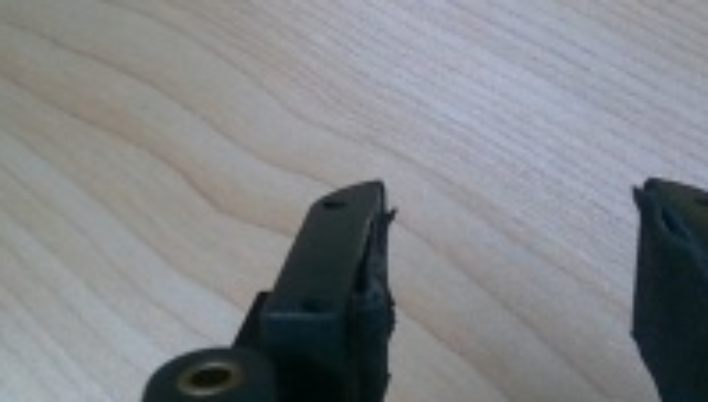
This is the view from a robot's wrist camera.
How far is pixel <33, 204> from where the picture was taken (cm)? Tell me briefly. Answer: The distance from the camera to pixel <33, 204> is 18.8 centimeters.
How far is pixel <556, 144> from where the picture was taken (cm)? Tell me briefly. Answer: The distance from the camera to pixel <556, 144> is 16.0 centimeters.
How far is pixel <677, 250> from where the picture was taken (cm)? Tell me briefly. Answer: The distance from the camera to pixel <677, 250> is 8.1 centimeters.
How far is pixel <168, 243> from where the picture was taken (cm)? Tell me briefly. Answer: The distance from the camera to pixel <168, 243> is 17.5 centimeters.
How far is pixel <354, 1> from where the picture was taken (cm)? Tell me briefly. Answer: The distance from the camera to pixel <354, 1> is 18.8 centimeters.
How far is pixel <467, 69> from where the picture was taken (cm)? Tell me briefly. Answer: The distance from the camera to pixel <467, 69> is 17.3 centimeters.
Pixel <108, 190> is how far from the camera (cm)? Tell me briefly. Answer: Looking through the camera, pixel <108, 190> is about 18.4 centimeters away.
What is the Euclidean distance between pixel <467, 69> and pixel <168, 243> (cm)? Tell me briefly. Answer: The actual distance between pixel <467, 69> and pixel <168, 243> is close to 7.6 centimeters.
